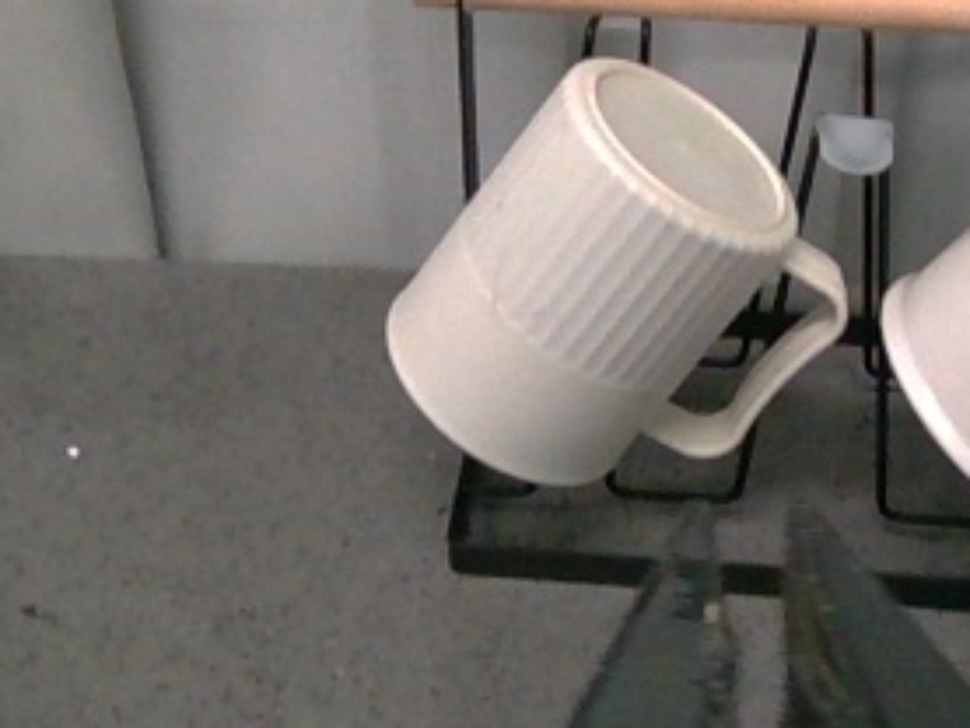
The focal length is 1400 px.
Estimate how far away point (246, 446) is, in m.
0.490
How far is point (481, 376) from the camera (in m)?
0.372
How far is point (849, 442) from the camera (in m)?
0.492
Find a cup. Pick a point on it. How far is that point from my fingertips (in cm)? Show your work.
Where the fingertips would meet: pixel (715, 537), depth ~ 10.0 cm
Cup: pixel (628, 222), depth ~ 34.5 cm
Ahead = object depth - fingertip depth = 34.5 - 10.0 = 24.5 cm
Right of the fingertips ~ -0.2 cm
Down from the fingertips ~ -2.3 cm
Straight-line distance = sqrt(ahead**2 + right**2 + down**2) = sqrt(24.5**2 + (-0.2)**2 + (-2.3)**2) = 24.6 cm
